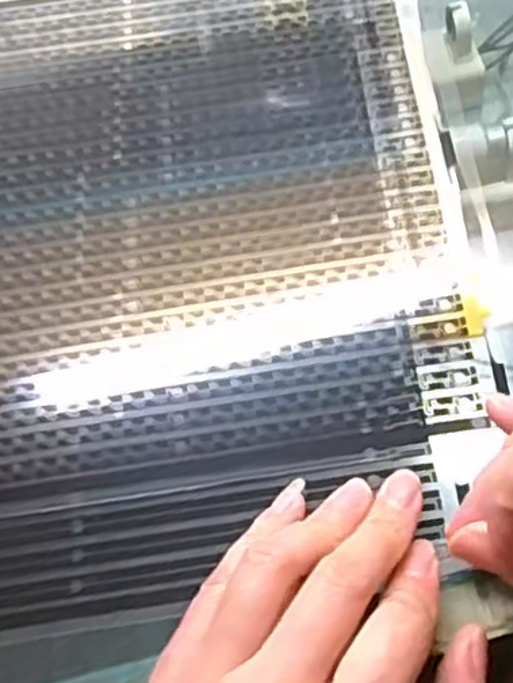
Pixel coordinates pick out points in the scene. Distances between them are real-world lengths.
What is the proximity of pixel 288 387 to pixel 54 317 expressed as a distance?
0.095 meters

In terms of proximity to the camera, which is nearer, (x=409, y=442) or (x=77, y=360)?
(x=409, y=442)

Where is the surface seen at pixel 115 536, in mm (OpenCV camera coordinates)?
(-46, 66, 277)

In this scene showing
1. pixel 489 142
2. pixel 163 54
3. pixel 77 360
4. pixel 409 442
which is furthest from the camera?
pixel 489 142

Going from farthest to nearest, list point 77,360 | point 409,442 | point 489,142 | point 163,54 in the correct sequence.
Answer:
point 489,142 → point 163,54 → point 77,360 → point 409,442

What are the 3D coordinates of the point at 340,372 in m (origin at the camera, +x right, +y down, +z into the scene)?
(0.031, 0.011, 0.278)

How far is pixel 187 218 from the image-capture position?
31.5 centimetres

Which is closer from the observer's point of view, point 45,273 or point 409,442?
point 409,442

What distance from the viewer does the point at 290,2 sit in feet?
1.163

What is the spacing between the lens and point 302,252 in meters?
0.298

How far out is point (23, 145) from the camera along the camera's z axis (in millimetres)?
345

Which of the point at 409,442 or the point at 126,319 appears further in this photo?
the point at 126,319

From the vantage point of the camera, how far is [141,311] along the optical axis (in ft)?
0.988

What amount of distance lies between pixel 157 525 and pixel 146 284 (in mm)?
90

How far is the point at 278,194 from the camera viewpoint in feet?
1.026

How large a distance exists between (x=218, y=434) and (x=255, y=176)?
0.108 meters

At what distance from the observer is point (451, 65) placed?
0.507 m

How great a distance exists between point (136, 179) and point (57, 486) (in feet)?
0.412

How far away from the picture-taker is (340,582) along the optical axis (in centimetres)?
22.1

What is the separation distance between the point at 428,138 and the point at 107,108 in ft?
0.456

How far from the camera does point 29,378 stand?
0.299 meters

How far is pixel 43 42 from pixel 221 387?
19.3 centimetres

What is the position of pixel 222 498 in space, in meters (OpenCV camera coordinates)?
(-0.011, 0.054, 0.278)
